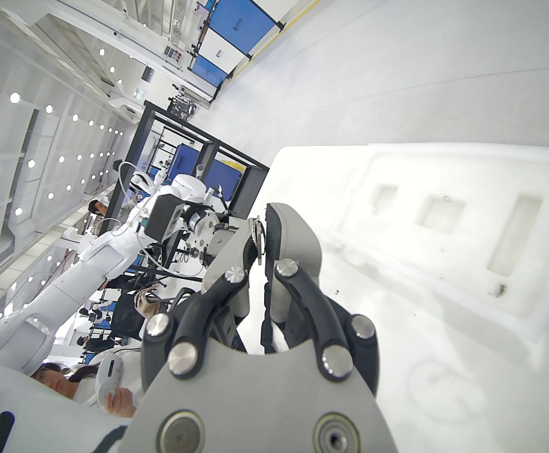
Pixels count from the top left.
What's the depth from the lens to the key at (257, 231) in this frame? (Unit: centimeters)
About 11.5 centimeters.

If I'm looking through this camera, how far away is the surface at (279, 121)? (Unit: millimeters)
About 2107 millimeters.

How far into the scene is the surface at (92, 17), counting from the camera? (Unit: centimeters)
About 272.5 centimeters.

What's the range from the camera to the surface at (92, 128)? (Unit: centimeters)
About 481.0 centimeters.

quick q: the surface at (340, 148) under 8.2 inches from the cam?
Nope.

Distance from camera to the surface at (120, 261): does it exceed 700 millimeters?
Nope.

